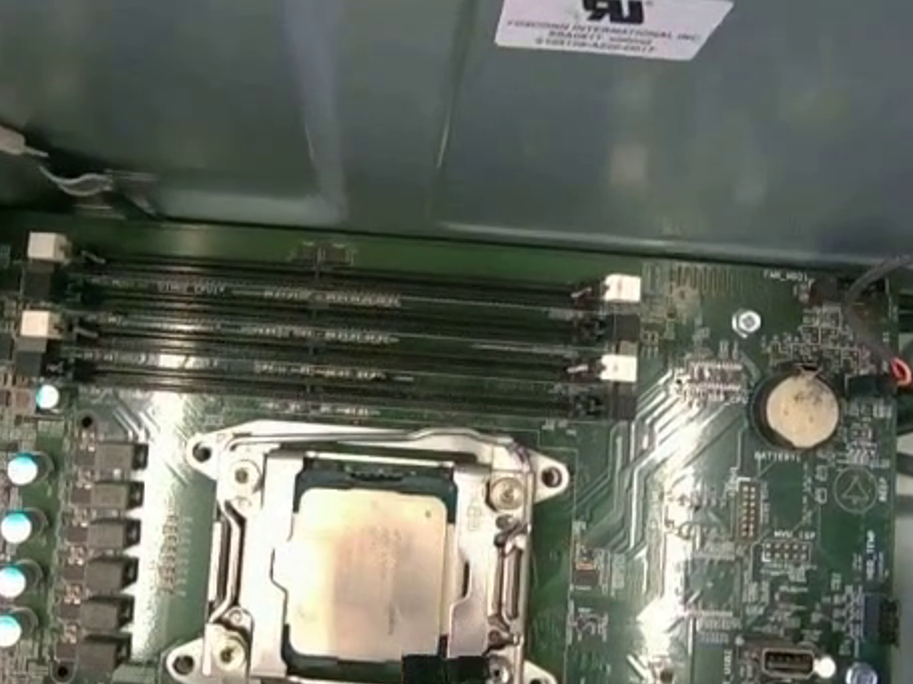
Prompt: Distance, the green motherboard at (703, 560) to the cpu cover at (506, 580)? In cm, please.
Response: 5.5

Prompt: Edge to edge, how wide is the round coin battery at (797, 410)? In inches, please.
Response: 0.9

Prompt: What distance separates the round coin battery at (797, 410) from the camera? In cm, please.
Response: 21.2

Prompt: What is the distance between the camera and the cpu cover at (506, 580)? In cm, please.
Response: 20.6

